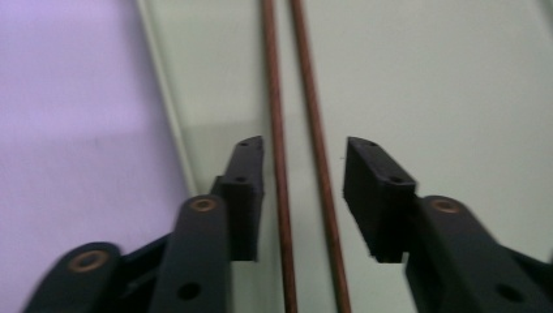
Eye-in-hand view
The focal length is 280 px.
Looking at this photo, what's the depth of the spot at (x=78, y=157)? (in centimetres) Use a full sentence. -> The spot at (x=78, y=157) appears at a camera distance of 10.6 cm.
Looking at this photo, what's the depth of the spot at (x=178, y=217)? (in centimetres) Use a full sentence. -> The spot at (x=178, y=217) appears at a camera distance of 6.9 cm.
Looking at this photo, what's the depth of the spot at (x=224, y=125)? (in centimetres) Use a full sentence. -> The spot at (x=224, y=125) appears at a camera distance of 12.6 cm.
